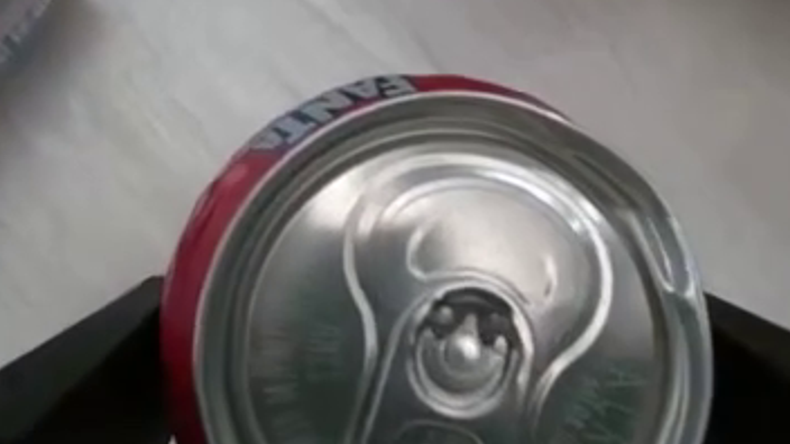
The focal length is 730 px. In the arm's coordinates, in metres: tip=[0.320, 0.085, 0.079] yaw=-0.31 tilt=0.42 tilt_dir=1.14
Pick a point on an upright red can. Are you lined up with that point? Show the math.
Upright red can: pixel (438, 326)
Where the gripper would land: (422, 313)
Gap right in the picture ≈ -0.003 m
Gap up in the picture ≈ 0.001 m
Picture right, in the arm's axes = (cos(yaw), sin(yaw)) = (cos(-0.31), sin(-0.31)) = (0.952, -0.305)
Picture up, in the arm's axes = (-sin(yaw), cos(yaw)) = (0.305, 0.952)
Move = gap right × picture right + gap up × picture up = -0.003 × (0.952, -0.305) + 0.001 × (0.305, 0.952) = (-0.003, 0.002) m
New position = tip + move = (0.320, 0.085) + (-0.003, 0.002) = (0.317, 0.087) m
Length of the move = √((-0.003)² + 0.002²) = 0.004 m
Lined up (within 0.02 m)? 0.004 < 0.02, so yes
